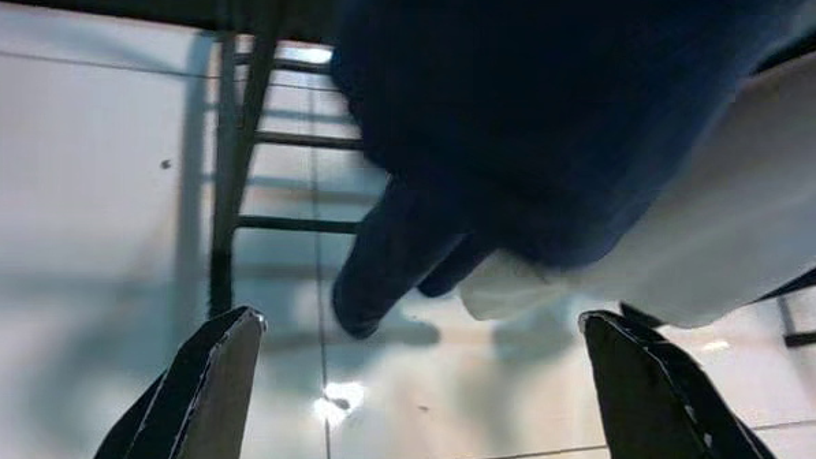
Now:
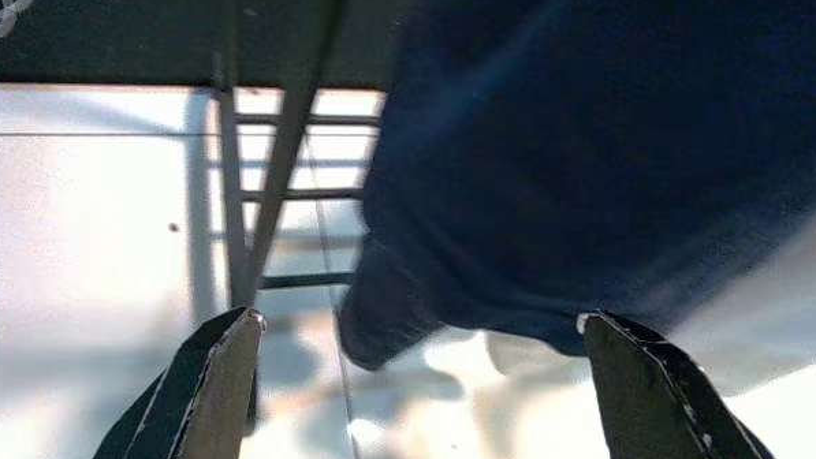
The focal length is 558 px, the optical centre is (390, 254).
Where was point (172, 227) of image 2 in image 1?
[164, 164]
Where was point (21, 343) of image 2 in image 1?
[3, 263]
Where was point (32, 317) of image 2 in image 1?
[16, 239]
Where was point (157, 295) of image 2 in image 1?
[144, 230]
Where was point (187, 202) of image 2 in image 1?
[181, 141]
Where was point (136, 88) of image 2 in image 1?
[139, 23]
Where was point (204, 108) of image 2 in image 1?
[207, 51]
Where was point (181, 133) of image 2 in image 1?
[182, 72]
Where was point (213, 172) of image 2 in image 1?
[210, 114]
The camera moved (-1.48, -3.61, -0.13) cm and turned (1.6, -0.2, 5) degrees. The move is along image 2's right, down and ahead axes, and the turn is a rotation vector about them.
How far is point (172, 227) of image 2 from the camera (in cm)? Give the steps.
Same point in image 1: (164, 164)
Lens distortion: small
Without the rotation = (164, 164) rotated by (-1.6, 0.2, -5) degrees = (161, 200)
Disparity in y = 200 - 227 = -27 px
Pixels from centre = 200 - 254 = -54 px
Depth = (focal length · move down - pixels from centre · move ahead) / disparity = (558 · (-3.61) - (-54) · (-0.13)) / (-27) = (-2014.38 - 7.02) / (-27) = -2021.4 / (-27) = 74.9 cm
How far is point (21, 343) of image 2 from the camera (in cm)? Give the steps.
Same point in image 1: (3, 263)
Lens distortion: small
Without the rotation = (3, 263) rotated by (-1.6, 0.2, -5) degrees = (8, 312)
Disparity in y = 312 - 343 = -31 px
Pixels from centre = 312 - 254 = 58 px
Depth = (focal length · move down - pixels from centre · move ahead) / disparity = (558 · (-3.61) - 58 · (-0.13)) / (-31) = (-2014.38 - (-7.54)) / (-31) = -2006.84 / (-31) = 64.7 cm
